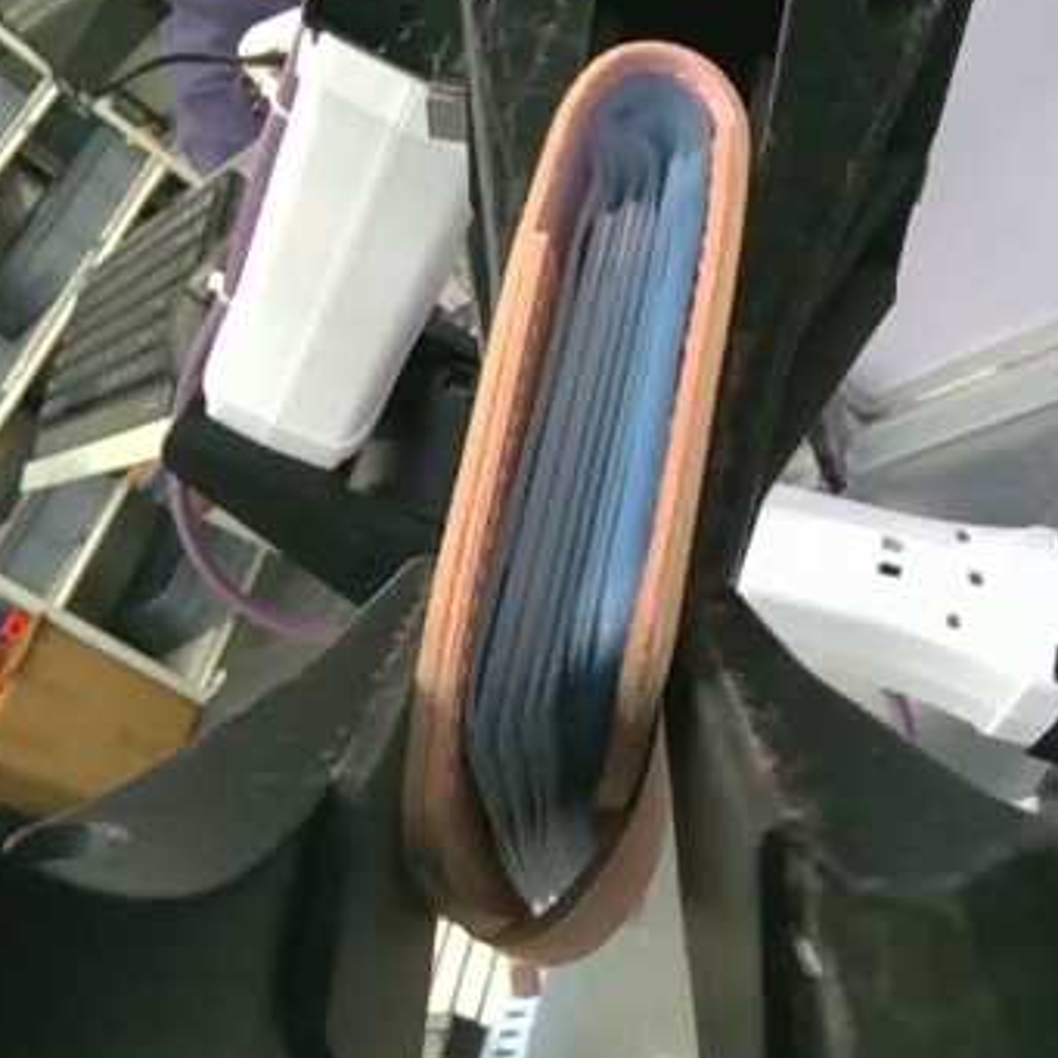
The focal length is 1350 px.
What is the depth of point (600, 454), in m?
0.119
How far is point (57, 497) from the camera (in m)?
3.719
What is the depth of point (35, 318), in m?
3.891
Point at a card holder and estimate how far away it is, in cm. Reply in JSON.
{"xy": [538, 802], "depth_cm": 11.6}
